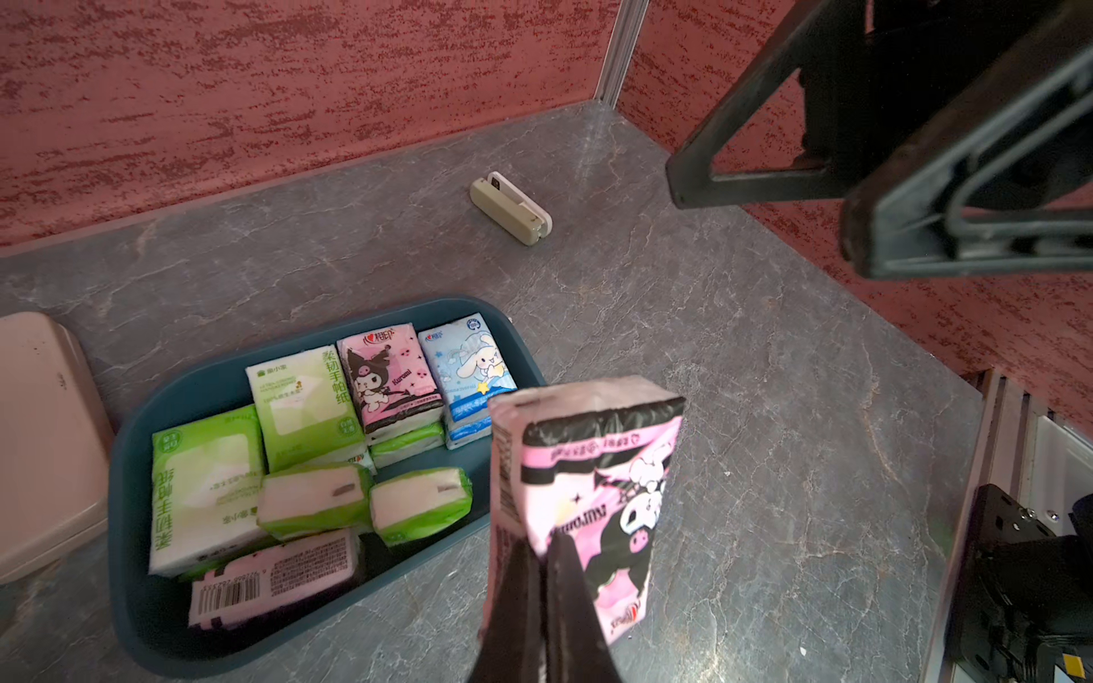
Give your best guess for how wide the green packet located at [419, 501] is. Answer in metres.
about 0.036 metres
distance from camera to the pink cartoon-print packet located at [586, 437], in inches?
about 3.4 inches
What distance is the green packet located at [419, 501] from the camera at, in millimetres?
about 216 millimetres
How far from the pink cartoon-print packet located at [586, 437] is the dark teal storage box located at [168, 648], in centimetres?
about 23.2 centimetres
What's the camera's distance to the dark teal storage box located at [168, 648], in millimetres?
about 177 millimetres
